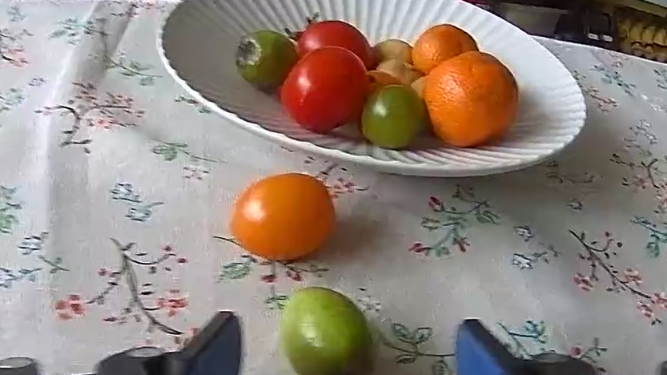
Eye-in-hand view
**Measured side to side, is the orange tomato seen at (283, 215) larger than 0.64 inches?**
Yes

**How far does the orange tomato seen at (283, 215) lie from the point of view of this shot?**
8.2 inches

**Figure out whether the white ribbed bowl seen at (535, 131) or the green fruit seen at (327, 337) is nearer the camera.**
The green fruit

